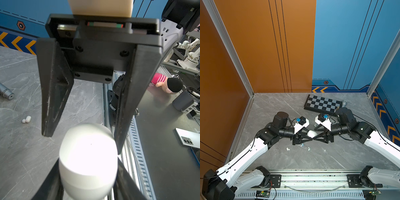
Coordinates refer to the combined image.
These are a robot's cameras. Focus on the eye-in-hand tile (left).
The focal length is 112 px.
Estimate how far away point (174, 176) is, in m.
0.37
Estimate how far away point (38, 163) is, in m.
0.31
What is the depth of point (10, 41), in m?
0.67
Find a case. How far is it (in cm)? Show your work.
Location: (88, 156)
Endpoints: (59, 161), (117, 161)
Size in pixels = 117 - 59 = 58 px
Real size ~ 3.8 cm
Depth = focal length * real size / size in pixels = 112 * 3.8 / 58 = 7.3 cm
